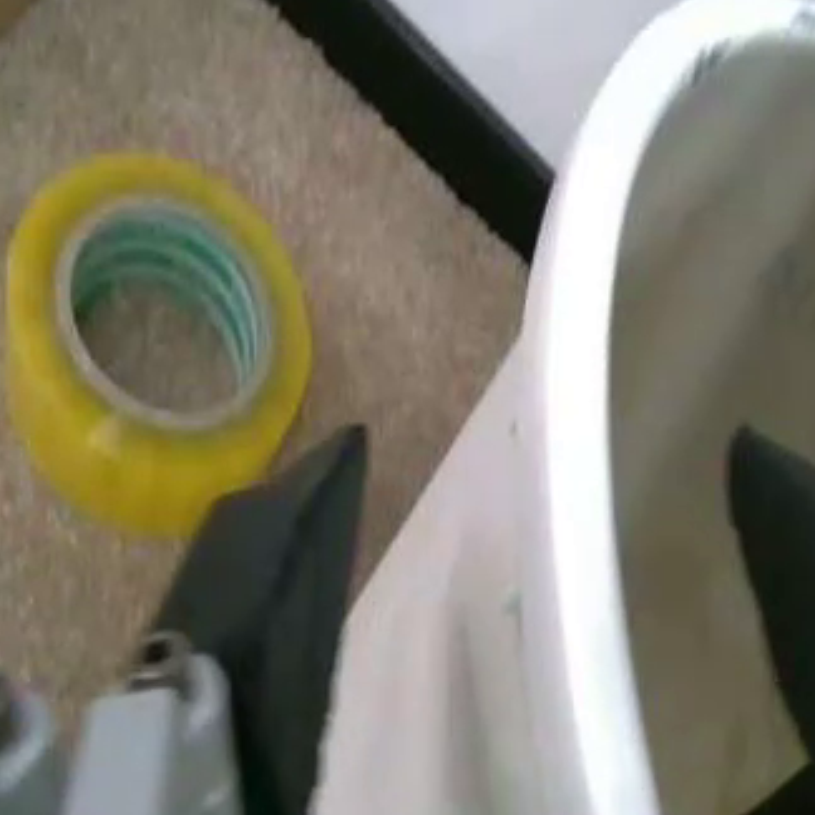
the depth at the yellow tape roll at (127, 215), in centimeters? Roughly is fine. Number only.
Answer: 37
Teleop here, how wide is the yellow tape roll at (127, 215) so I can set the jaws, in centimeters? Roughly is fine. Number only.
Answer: 12
